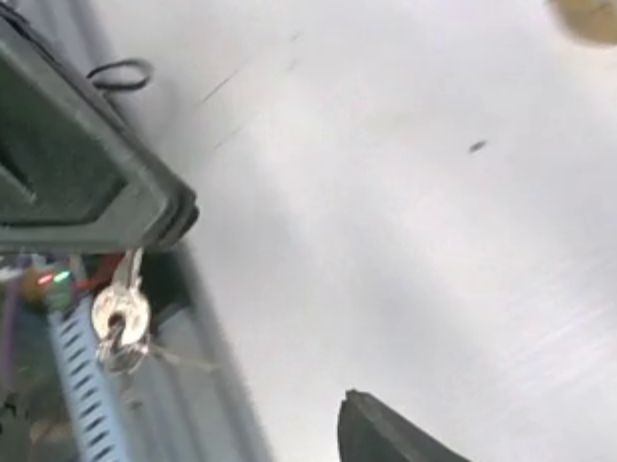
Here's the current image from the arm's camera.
Operator: point [456, 229] or point [146, 21] nearer to camera
Robot: point [456, 229]
Operator: depth from camera for point [120, 407]
Robot: 47.3 cm
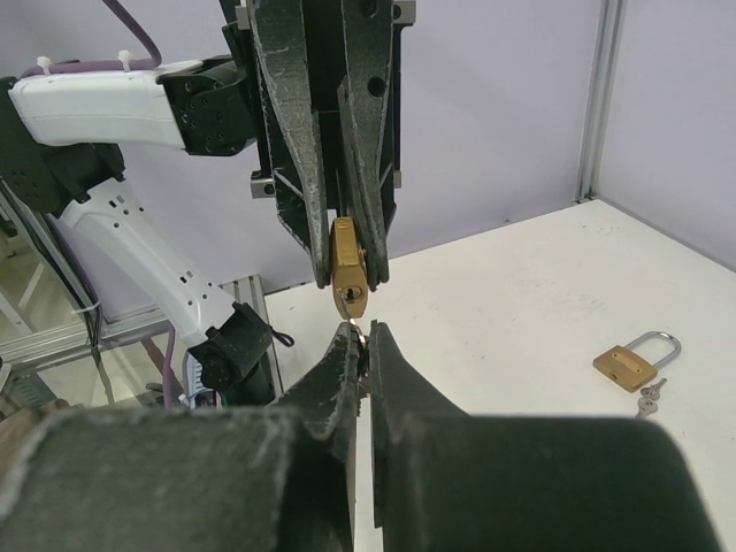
Operator: point [523, 271] or point [167, 139] nearer to camera
Robot: point [167, 139]
Operator: depth from camera for point [441, 200]
Robot: 89.9 cm
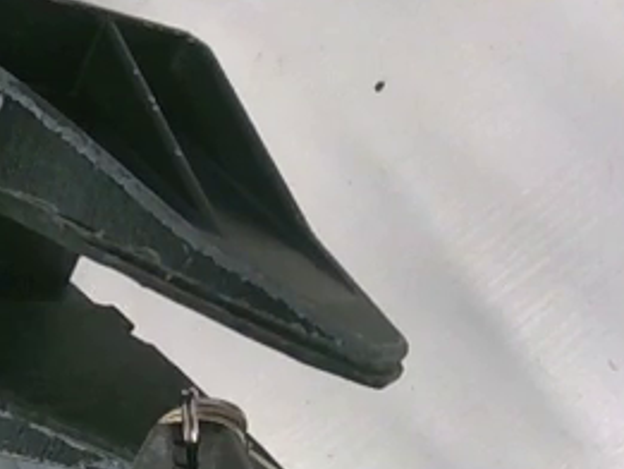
Operator: point [70, 192] or point [257, 381] nearer to camera
Robot: point [70, 192]
Operator: depth from camera for point [216, 190]
Robot: 17.0 cm
